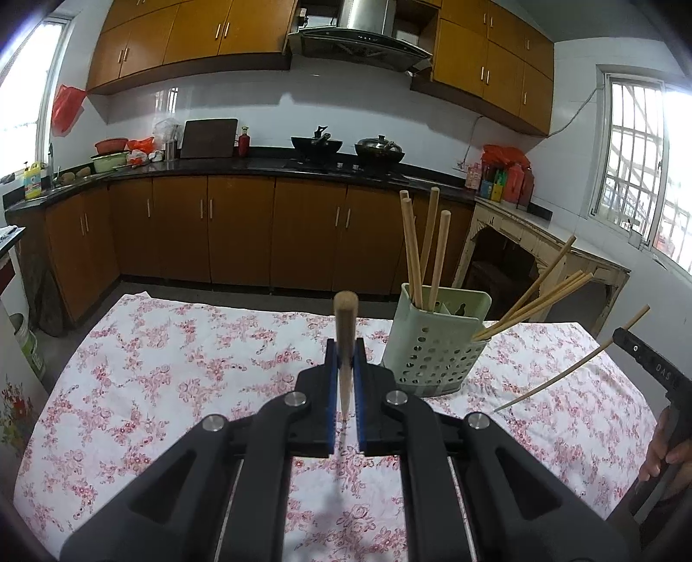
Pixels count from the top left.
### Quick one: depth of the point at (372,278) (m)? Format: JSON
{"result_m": 1.652}

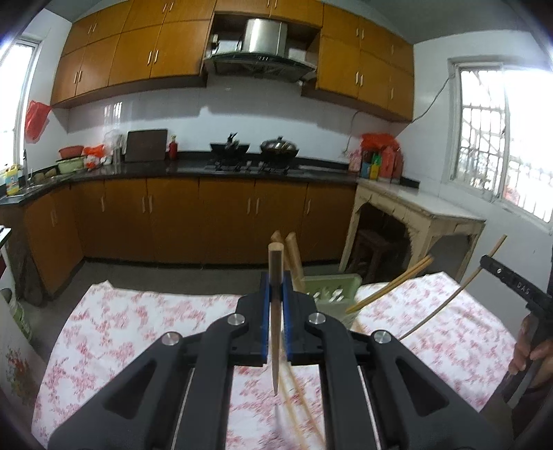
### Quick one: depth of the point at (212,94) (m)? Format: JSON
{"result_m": 1.584}

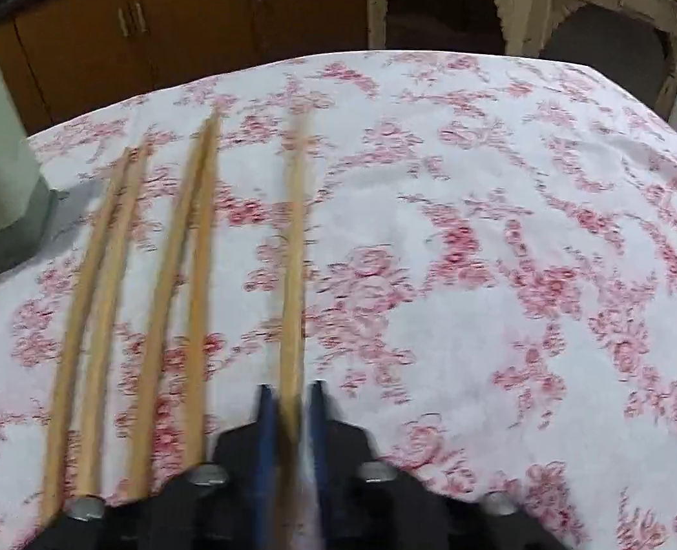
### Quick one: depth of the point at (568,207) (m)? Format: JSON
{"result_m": 0.203}

